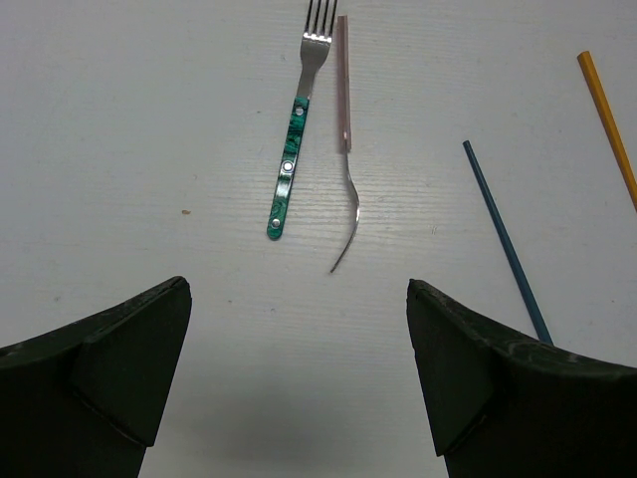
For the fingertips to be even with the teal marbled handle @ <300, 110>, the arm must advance 19.8 cm.
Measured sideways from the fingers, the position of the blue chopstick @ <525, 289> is 17.4 cm to the right.
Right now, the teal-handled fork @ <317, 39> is 26.0 cm from the gripper tips.
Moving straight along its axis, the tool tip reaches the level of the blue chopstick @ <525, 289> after 8.5 cm.
